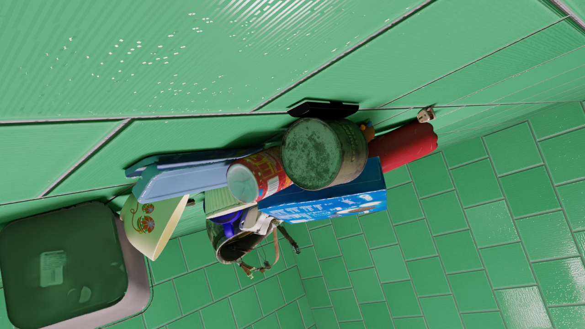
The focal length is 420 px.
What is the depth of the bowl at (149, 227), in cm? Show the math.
Edges: (119, 215), (181, 215)
True span ≈ 9.5 cm
Span in the image = 181 - 119 = 62 px
Distance from the camera = focal length * true span / span in the image = 420 * 9.5 / 62 = 64.4 cm
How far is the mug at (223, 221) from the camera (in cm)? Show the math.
Edges: (208, 220), (242, 210)
True span ≈ 8.0 cm
Span in the image = sqrt((242 - 208)^2 + (220 - 210)^2) = 35 px
Distance from the camera = focal length * true span / span in the image = 420 * 8.0 / 35 = 96.0 cm
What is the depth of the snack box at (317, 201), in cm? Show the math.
Edges: (257, 207), (385, 182)
True span ≈ 22.5 cm
Span in the image = sqrt((385 - 257)^2 + (207 - 182)^2) = 130 px
Distance from the camera = focal length * true span / span in the image = 420 * 22.5 / 130 = 72.7 cm
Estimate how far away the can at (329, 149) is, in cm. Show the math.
Edges: (280, 154), (368, 154)
True span ≈ 11.3 cm
Span in the image = 368 - 280 = 88 px
Distance from the camera = focal length * true span / span in the image = 420 * 11.3 / 88 = 53.9 cm
